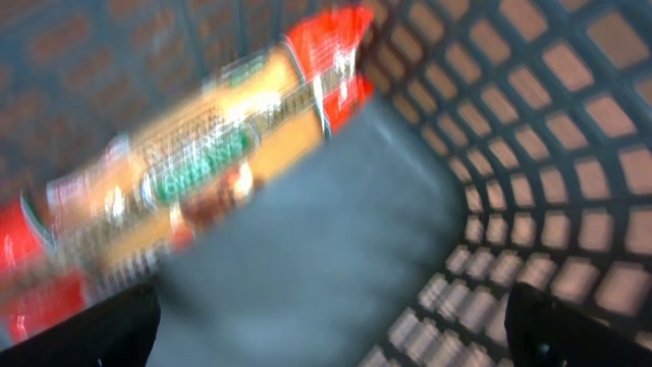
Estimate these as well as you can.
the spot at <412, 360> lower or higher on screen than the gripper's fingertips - Lower
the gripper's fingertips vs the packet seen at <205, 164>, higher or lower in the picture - Lower
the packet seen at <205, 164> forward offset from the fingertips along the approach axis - 12 cm
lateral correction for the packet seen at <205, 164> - Left
